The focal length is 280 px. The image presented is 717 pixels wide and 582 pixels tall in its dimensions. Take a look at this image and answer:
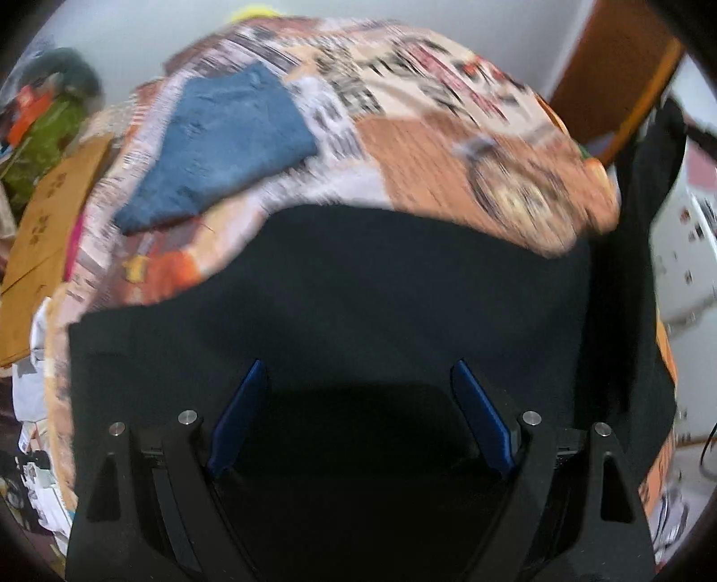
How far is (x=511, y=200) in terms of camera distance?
23.7 centimetres

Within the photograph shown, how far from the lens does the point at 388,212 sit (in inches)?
7.00

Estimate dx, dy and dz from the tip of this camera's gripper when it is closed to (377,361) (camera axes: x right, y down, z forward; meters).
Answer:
(0.009, 0.001, 0.002)

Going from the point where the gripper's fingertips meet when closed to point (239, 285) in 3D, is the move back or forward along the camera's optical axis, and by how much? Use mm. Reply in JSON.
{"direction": "forward", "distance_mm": 28}

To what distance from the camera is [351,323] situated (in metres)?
0.141

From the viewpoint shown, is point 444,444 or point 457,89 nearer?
point 444,444

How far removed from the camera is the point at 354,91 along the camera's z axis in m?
0.288

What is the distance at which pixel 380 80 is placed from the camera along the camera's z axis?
29.4cm

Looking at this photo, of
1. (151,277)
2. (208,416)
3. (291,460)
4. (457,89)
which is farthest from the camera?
(457,89)

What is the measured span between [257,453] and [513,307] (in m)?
0.163

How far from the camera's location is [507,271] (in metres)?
0.159

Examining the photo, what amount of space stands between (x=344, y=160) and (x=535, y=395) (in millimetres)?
241

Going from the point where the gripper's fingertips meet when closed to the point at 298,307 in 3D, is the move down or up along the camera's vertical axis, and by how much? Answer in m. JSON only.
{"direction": "up", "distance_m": 0.024}

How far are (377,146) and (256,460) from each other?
0.913 ft

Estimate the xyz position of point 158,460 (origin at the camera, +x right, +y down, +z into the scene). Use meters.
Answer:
(-0.057, 0.049, 0.050)

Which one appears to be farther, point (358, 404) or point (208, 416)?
point (358, 404)

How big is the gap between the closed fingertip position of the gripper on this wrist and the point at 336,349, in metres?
0.013

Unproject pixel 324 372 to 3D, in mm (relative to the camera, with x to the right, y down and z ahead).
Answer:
(-18, 41, 131)

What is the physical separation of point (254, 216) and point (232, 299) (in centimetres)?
9.8

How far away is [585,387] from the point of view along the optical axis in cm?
12.4

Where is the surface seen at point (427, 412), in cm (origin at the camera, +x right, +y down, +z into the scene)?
(3.2, 6.0, 12.0)

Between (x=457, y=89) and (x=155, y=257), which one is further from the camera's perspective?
(x=457, y=89)

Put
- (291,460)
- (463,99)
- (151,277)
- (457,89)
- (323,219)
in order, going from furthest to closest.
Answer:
(457,89) → (463,99) → (151,277) → (323,219) → (291,460)

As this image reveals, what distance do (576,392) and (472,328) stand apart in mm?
87

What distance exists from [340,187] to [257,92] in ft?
0.886

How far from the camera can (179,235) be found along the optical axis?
247 mm

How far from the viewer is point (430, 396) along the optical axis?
0.405 feet
